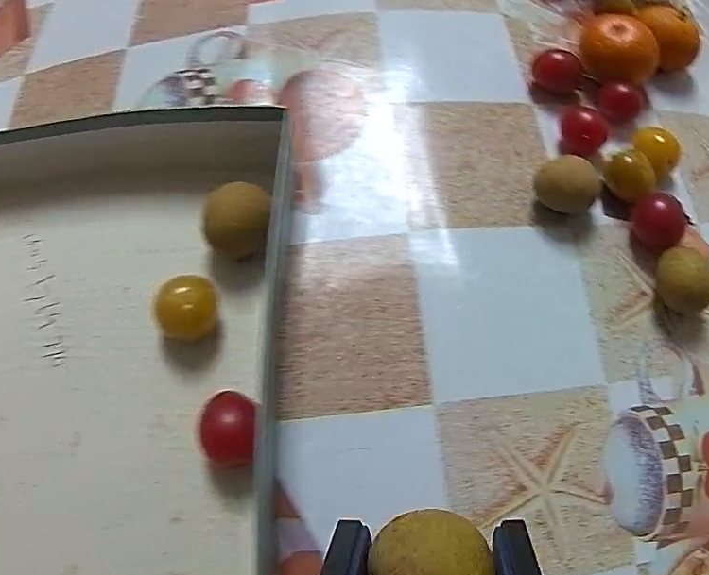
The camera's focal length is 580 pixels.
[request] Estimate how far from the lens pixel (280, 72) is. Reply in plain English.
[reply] Pixel (280, 72) has a depth from the camera of 10.1 in.
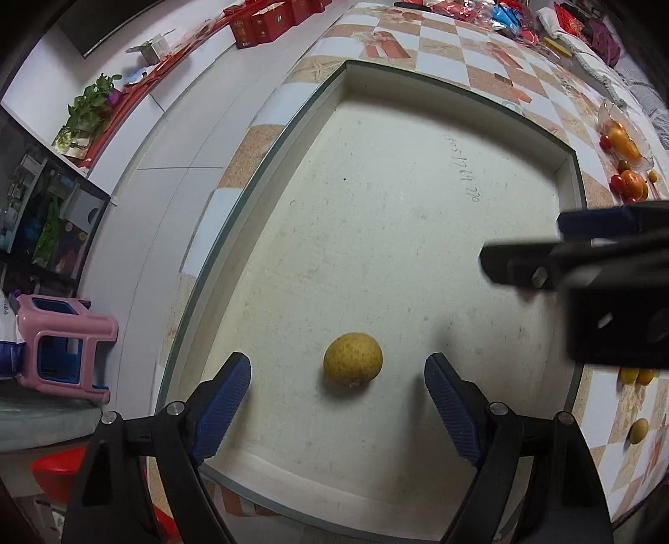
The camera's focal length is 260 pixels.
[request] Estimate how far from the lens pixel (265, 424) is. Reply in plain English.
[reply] Pixel (265, 424) has a depth from the camera of 5.0 in.
